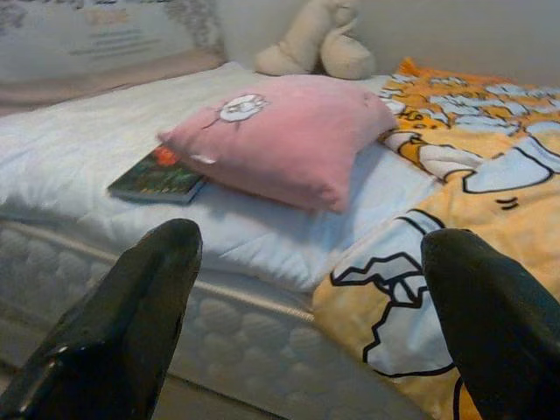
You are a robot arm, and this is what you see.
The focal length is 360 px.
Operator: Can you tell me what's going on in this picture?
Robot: Two dark gripper fingers reach toward a bed holding a pink cushion, a dark book partly under it, an orange cartoon-patterned blanket and a beige plush object at the back.
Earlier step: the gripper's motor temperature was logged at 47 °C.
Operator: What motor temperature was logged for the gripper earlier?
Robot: The gripper's motor temperature was logged at 47 °C.
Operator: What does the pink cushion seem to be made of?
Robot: It seems to be made of a soft, plush fabric.
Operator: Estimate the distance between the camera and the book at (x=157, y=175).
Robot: About 56.4 cm
